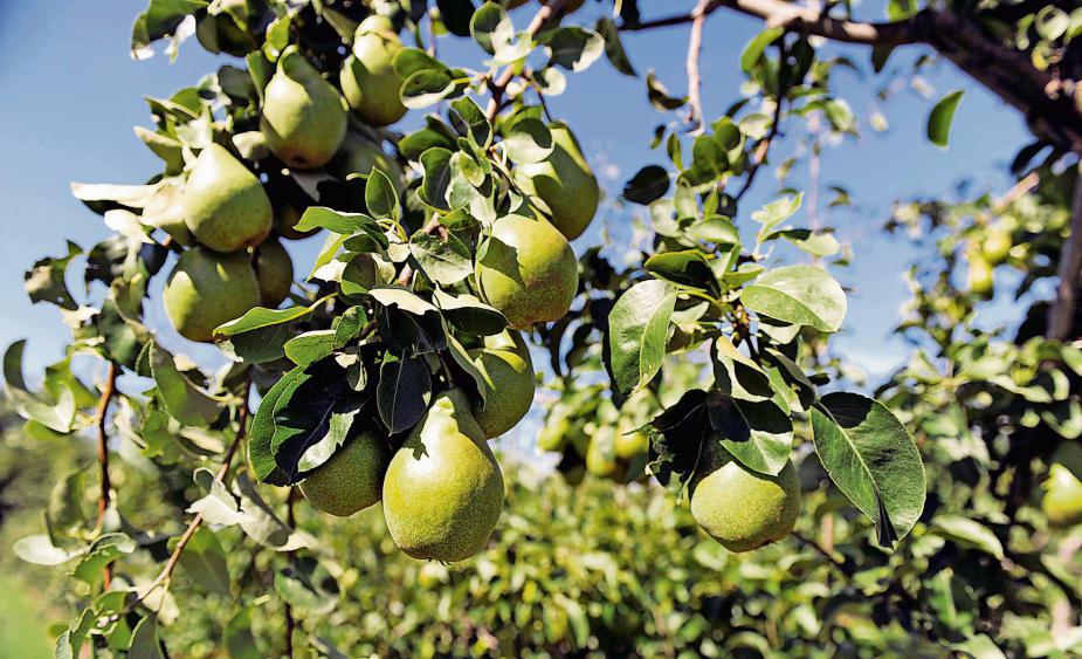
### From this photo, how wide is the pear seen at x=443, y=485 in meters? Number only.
0.059

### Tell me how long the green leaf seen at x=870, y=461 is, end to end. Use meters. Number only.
0.085

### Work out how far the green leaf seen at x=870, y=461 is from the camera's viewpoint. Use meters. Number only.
0.452

